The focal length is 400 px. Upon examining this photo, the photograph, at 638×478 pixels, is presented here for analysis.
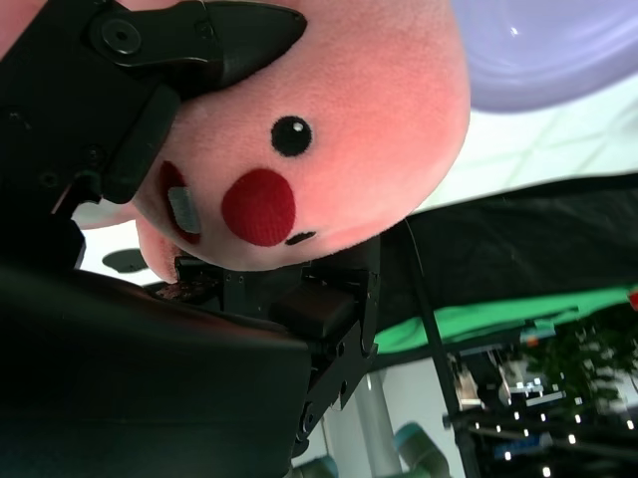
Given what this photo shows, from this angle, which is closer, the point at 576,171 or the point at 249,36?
the point at 249,36

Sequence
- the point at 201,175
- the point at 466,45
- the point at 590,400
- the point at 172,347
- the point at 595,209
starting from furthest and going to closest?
the point at 590,400 → the point at 595,209 → the point at 466,45 → the point at 201,175 → the point at 172,347

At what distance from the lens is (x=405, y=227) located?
74.3 cm

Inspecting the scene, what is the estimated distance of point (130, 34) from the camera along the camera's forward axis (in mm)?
63

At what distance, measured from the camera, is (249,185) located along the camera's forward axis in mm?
83

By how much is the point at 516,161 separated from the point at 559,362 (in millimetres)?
4565

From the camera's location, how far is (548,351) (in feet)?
13.598

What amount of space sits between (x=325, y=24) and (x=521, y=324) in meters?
1.255

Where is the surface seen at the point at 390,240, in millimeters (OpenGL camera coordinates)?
(130, 3, -749)

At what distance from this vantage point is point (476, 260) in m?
0.740

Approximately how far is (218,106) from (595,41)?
0.265m

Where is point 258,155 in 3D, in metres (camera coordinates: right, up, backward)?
(-0.013, 0.018, -0.082)

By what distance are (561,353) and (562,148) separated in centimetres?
454.8

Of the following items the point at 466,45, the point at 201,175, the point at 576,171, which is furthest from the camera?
the point at 576,171

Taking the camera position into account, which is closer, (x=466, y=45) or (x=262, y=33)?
(x=262, y=33)

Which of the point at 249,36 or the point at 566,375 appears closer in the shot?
the point at 249,36

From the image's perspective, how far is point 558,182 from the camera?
760mm

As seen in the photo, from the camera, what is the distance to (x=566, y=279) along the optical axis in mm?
751

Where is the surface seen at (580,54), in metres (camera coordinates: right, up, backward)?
(0.164, 0.119, -0.245)

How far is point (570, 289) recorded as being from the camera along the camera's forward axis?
29.58 inches

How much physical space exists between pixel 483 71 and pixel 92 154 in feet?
0.793

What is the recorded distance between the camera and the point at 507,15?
8.37 inches

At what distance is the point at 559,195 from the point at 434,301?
0.325 metres
